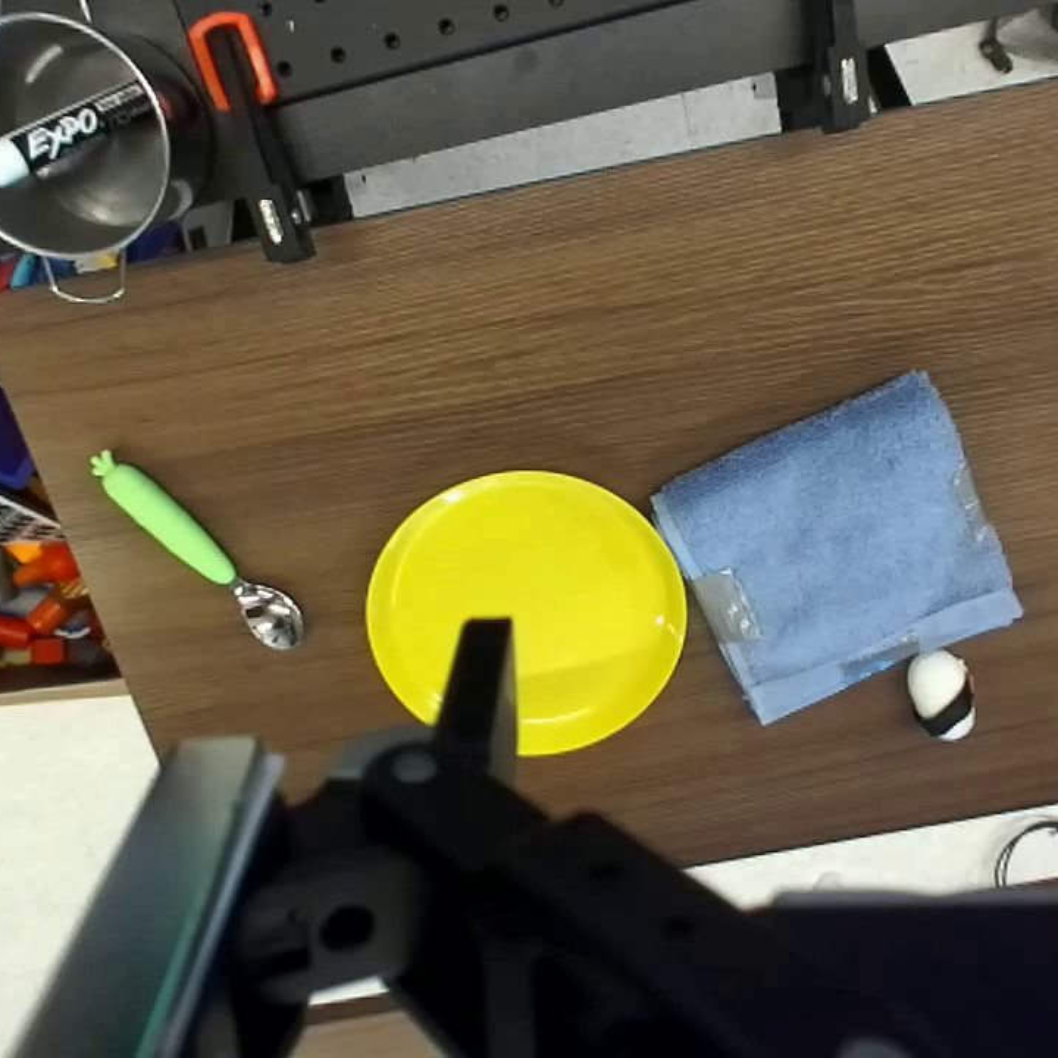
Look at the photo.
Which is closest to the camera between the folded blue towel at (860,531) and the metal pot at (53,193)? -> The metal pot
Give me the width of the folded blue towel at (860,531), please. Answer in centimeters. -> 16.9 centimeters
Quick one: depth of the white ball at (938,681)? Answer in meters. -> 0.655 meters
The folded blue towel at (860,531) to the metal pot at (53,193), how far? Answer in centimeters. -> 45.5 centimeters
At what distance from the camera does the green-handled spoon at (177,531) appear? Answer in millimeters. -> 589 millimeters
